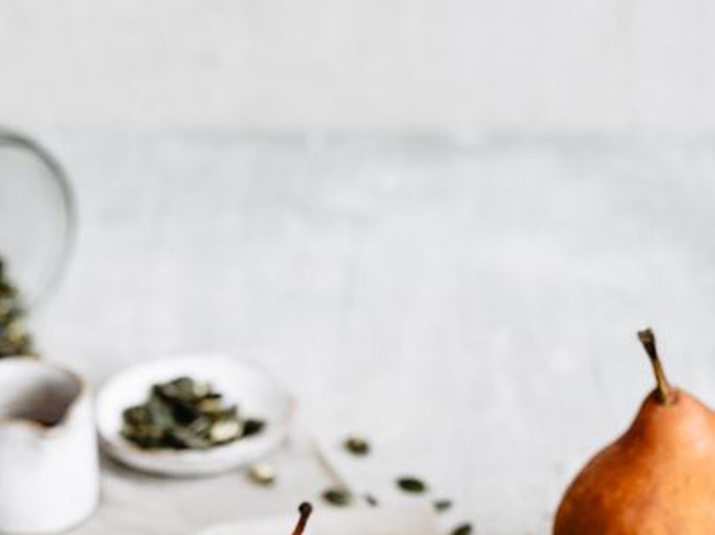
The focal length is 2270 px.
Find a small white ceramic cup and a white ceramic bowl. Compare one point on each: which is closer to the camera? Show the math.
Small white ceramic cup: pixel (27, 448), depth ≈ 89.8 cm
White ceramic bowl: pixel (204, 371), depth ≈ 102.0 cm
Comparison: 89.8 < 102.0
Closer to the camera: small white ceramic cup
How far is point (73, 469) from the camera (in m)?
0.916
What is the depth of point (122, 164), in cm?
128.5
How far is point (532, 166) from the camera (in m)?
1.275
